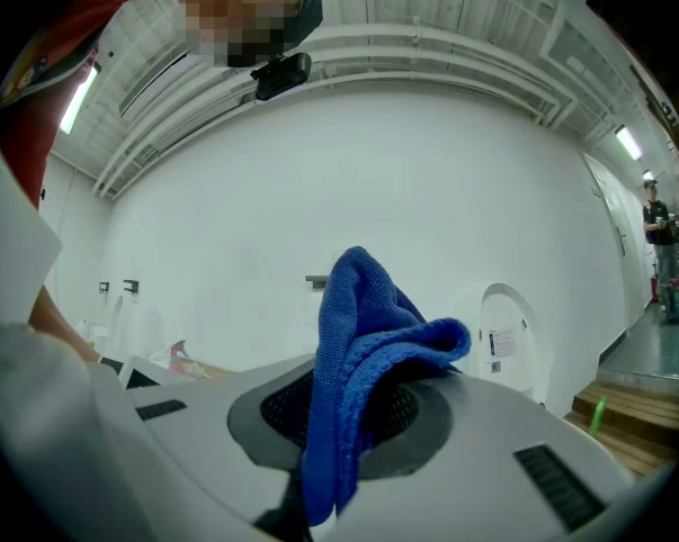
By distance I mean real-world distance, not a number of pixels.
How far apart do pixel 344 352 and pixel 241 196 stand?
44.34 inches

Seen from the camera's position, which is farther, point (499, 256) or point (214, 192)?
point (214, 192)

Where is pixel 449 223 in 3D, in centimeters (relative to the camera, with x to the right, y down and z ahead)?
(52.9, -22.9, 71.0)

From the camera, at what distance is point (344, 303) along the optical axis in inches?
3.59

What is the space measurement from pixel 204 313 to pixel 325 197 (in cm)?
90.0

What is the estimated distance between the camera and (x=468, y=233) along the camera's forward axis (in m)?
0.688

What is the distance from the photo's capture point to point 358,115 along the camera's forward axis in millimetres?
944

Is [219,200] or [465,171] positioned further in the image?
[219,200]

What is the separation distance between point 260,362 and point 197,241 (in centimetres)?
81.7

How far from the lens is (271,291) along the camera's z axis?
0.754m

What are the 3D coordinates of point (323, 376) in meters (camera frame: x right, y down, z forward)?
(-0.008, 0.050, 0.074)

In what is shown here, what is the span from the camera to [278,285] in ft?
2.482

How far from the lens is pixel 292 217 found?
818 millimetres

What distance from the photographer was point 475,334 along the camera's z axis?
18.67 inches

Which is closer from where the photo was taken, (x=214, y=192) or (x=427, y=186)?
(x=427, y=186)

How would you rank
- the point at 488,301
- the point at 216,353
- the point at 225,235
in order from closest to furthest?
the point at 488,301
the point at 216,353
the point at 225,235

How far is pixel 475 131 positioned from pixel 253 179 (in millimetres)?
1607

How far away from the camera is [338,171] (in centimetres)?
84.6

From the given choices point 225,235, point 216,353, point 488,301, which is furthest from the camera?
point 225,235

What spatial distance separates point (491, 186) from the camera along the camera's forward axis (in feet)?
2.353

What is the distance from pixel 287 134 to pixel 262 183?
0.466m

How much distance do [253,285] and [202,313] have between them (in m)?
0.377

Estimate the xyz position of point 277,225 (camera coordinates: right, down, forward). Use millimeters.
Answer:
(-315, -231, 819)
